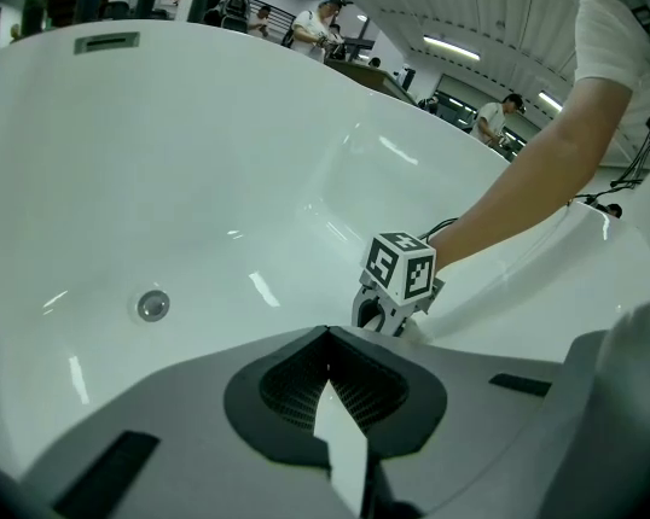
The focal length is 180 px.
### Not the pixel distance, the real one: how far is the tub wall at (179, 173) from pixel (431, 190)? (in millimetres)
around 632 millimetres

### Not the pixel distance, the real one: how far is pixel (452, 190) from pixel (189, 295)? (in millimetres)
around 718 millimetres

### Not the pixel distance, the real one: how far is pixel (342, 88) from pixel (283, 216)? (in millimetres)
around 453 millimetres

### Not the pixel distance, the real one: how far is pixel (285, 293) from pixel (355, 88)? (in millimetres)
around 665 millimetres

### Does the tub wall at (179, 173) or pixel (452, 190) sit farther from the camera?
pixel (452, 190)

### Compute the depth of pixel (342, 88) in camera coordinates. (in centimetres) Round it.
around 41 centimetres

